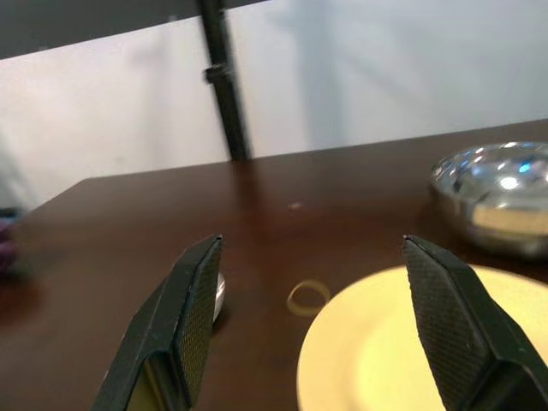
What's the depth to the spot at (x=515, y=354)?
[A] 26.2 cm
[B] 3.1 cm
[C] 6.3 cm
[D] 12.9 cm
C
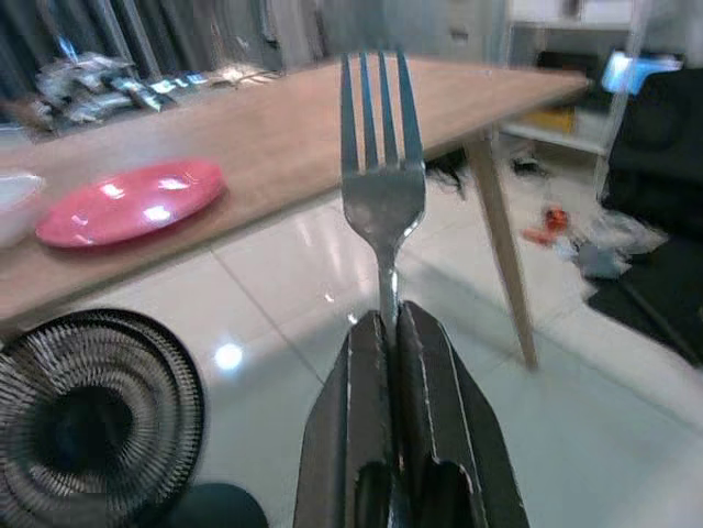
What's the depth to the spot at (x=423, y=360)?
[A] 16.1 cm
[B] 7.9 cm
B
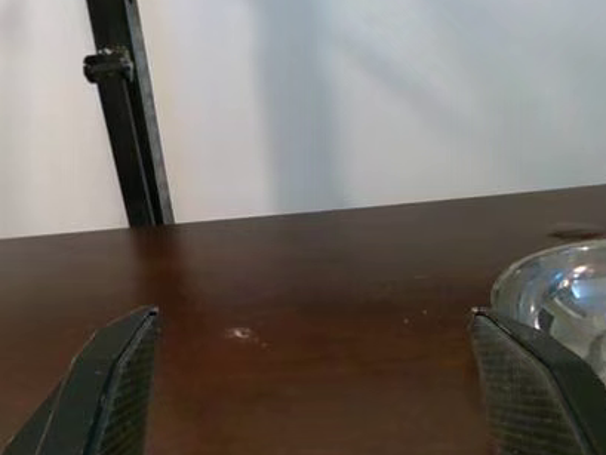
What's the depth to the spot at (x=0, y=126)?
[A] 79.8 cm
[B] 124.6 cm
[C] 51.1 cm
A
